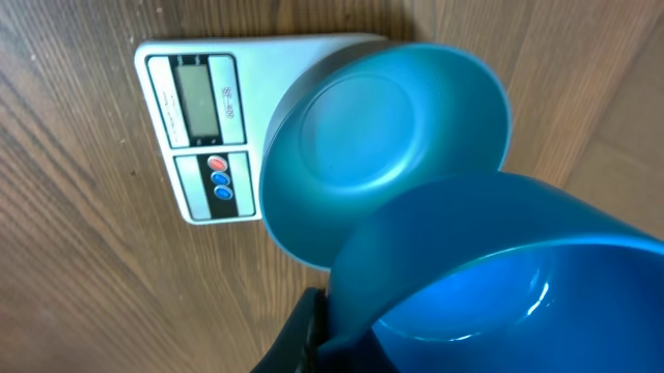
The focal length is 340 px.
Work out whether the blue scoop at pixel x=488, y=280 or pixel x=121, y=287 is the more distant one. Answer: pixel x=121, y=287
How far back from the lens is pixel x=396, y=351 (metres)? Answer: 0.114 metres
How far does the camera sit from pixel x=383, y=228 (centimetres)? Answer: 8.5 centimetres
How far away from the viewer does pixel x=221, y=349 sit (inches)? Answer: 17.9 inches
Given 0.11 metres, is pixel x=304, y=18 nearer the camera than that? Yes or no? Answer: no
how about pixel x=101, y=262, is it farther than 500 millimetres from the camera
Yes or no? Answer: no
